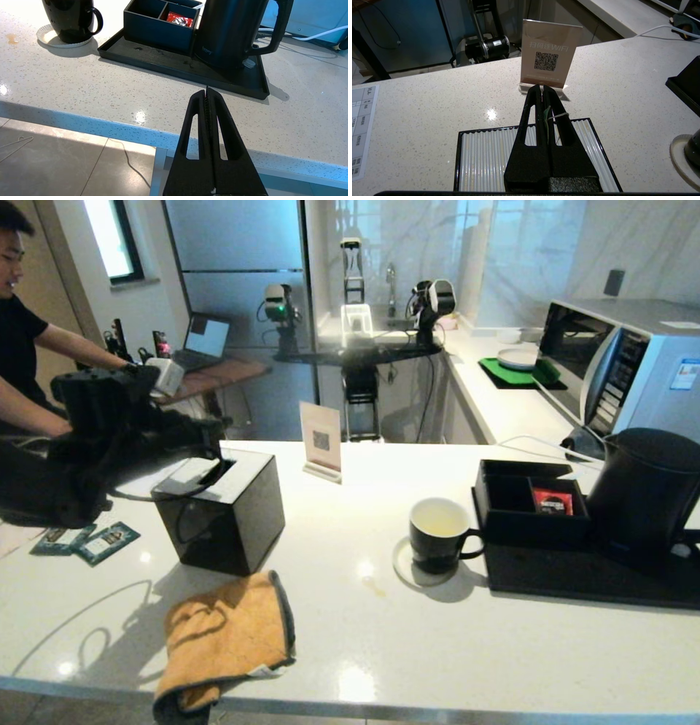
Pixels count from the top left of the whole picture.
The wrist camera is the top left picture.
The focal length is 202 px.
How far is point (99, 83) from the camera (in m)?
0.33
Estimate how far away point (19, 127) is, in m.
1.17
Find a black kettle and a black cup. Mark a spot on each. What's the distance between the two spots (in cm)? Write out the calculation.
Black kettle: pixel (229, 28), depth ≈ 40.6 cm
Black cup: pixel (68, 16), depth ≈ 37.5 cm
Difference in the image plane ≈ 30.7 cm
Depth difference = 40.6 - 37.5 = 3.1 cm
Total distance = √(difference in the image plane² + depth difference²) = √(30.7² + 3.1²) = 30.9 cm
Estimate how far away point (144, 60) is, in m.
0.40
